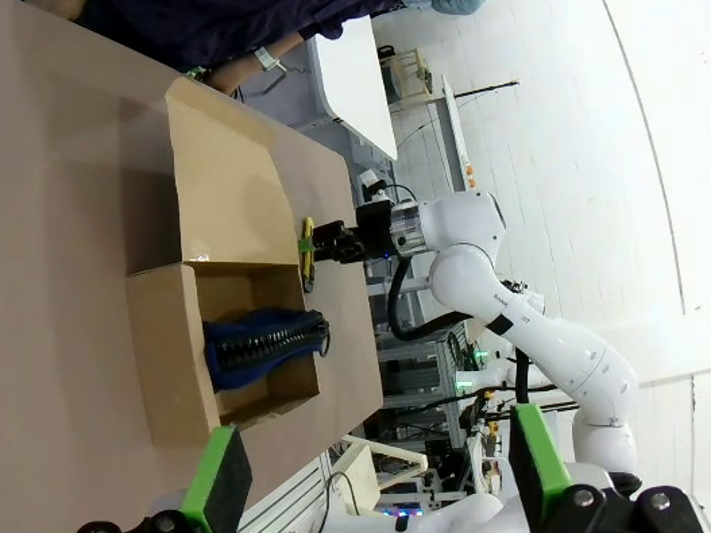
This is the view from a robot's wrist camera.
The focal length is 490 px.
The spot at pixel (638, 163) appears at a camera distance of 3.614 meters.
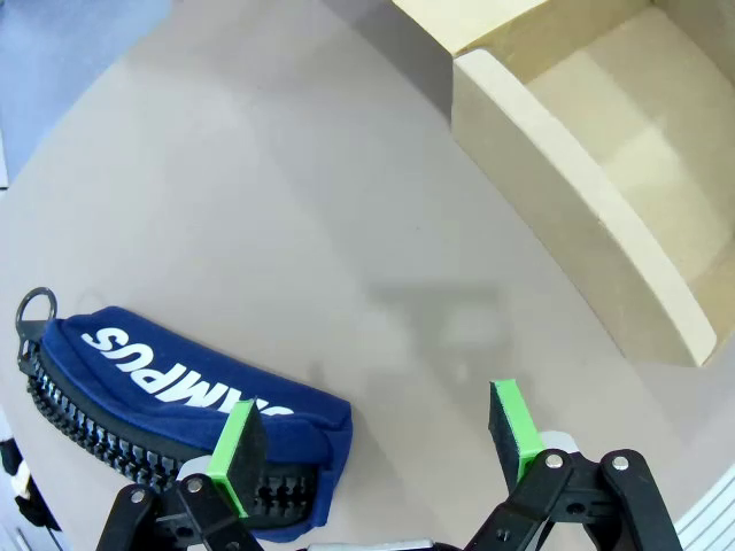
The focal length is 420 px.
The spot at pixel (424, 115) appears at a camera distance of 0.260 meters.
